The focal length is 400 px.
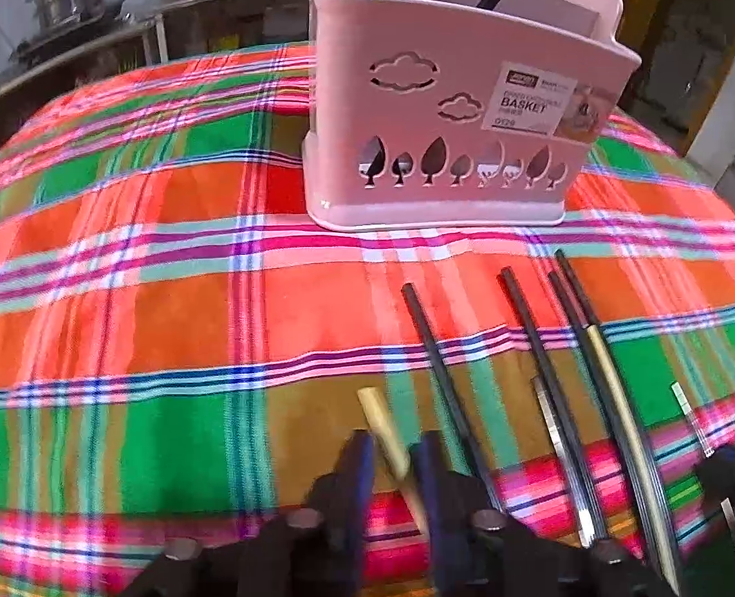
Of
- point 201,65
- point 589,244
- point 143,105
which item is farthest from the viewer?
point 201,65

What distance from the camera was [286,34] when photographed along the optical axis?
3.937 ft

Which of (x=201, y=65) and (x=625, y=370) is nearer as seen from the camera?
(x=625, y=370)

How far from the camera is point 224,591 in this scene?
59 mm

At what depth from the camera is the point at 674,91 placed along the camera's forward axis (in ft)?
7.97

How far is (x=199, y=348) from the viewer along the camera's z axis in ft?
0.46

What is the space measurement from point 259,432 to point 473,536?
0.08 m

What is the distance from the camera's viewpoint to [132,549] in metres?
0.09

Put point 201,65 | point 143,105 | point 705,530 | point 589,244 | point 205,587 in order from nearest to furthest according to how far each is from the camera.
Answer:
point 205,587 → point 705,530 → point 589,244 → point 143,105 → point 201,65

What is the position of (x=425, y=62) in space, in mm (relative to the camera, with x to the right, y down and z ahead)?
(20, -89, 128)

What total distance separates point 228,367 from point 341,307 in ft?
0.16

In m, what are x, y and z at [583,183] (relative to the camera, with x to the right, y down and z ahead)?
(0.146, -0.083, 0.236)

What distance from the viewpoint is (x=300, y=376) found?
137 mm

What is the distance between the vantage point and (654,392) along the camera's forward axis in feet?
0.46

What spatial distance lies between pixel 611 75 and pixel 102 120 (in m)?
0.36

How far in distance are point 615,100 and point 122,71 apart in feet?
4.10

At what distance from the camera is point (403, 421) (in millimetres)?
129

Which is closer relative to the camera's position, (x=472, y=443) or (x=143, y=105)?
(x=472, y=443)

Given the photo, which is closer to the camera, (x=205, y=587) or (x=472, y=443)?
(x=205, y=587)

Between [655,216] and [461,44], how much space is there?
0.654 feet

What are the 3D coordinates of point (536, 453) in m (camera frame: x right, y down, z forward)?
(0.059, 0.054, 0.123)

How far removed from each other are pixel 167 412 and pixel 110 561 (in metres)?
0.06

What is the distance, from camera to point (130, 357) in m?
0.14
